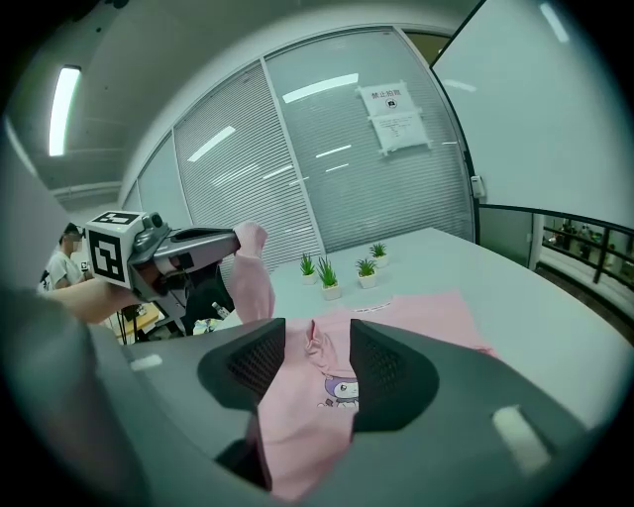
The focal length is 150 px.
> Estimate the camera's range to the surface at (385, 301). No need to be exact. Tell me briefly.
Roughly 36 centimetres from the viewpoint.
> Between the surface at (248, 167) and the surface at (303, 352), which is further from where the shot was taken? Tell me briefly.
The surface at (248, 167).
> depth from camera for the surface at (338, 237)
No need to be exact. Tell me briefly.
It's roughly 97 centimetres from the lens.
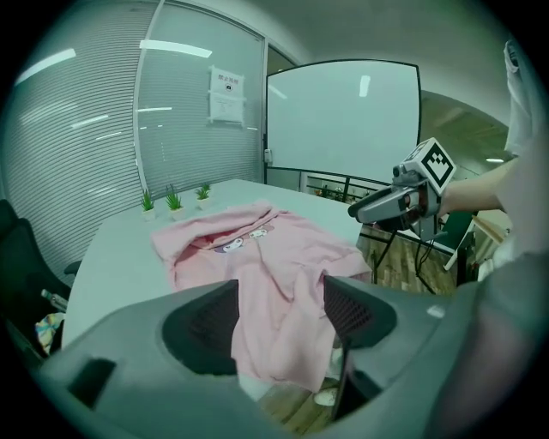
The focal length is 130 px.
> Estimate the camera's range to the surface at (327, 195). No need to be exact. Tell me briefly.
Roughly 229 centimetres from the viewpoint.
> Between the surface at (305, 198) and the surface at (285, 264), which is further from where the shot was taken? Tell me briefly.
The surface at (305, 198).
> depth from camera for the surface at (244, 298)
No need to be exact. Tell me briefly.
It's roughly 18 centimetres from the lens.
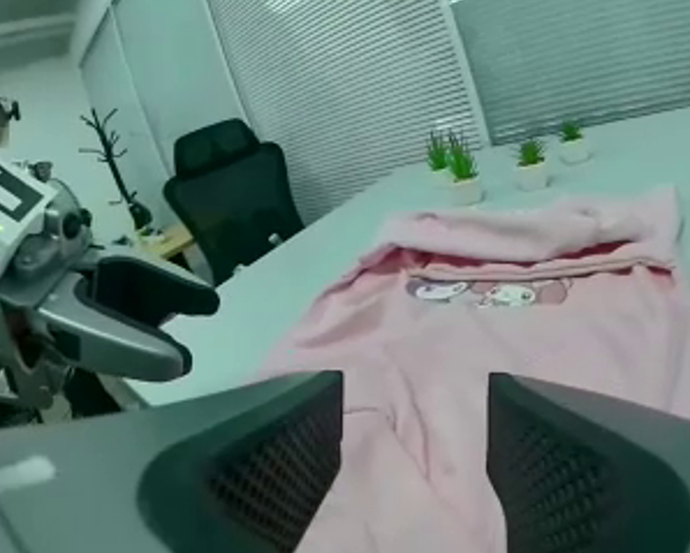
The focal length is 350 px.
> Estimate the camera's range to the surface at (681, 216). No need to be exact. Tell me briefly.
Roughly 26 centimetres from the viewpoint.
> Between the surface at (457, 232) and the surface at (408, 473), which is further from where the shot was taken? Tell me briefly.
The surface at (457, 232).
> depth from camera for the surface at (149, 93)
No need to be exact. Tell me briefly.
It's roughly 204 centimetres from the lens.
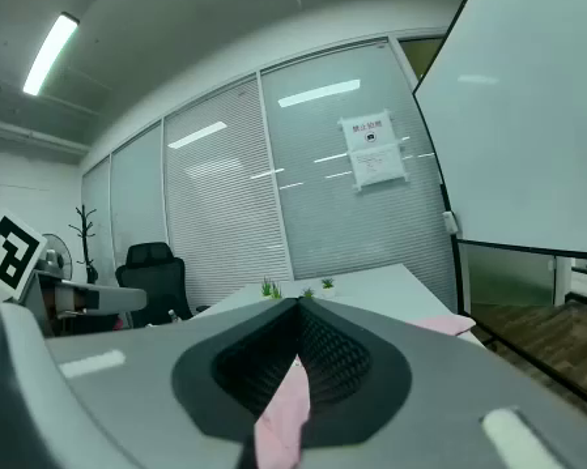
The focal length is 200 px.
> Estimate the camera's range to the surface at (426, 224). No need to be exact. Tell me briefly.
Roughly 108 centimetres from the viewpoint.
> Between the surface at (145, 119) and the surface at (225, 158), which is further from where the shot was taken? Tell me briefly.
The surface at (145, 119).
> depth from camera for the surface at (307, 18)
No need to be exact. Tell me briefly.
It's roughly 111 centimetres from the lens.
